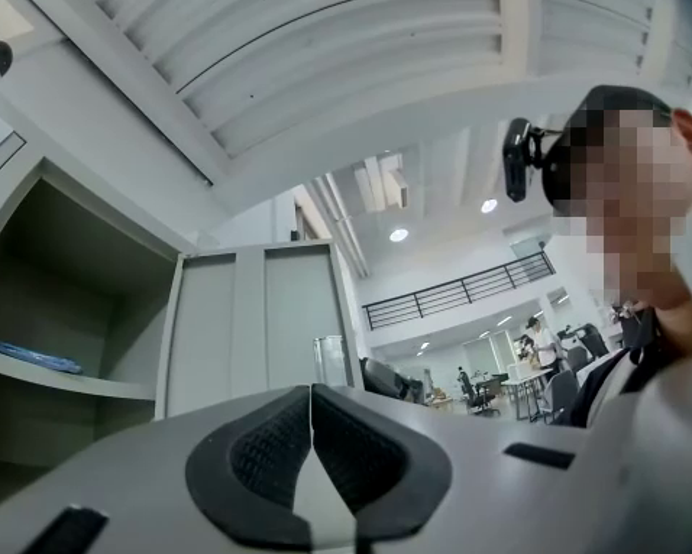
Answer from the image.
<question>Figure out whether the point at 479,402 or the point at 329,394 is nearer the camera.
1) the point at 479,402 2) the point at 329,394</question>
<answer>2</answer>
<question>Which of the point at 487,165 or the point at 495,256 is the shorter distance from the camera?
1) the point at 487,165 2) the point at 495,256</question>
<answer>1</answer>
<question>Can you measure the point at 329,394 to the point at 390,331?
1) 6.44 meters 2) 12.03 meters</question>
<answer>1</answer>
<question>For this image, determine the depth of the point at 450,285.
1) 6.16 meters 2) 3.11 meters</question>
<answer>1</answer>
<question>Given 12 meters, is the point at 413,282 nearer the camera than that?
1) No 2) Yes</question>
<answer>2</answer>
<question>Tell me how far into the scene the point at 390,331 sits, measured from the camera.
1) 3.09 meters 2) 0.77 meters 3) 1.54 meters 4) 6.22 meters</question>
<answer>4</answer>
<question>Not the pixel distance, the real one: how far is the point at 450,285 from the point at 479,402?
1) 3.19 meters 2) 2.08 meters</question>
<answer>1</answer>
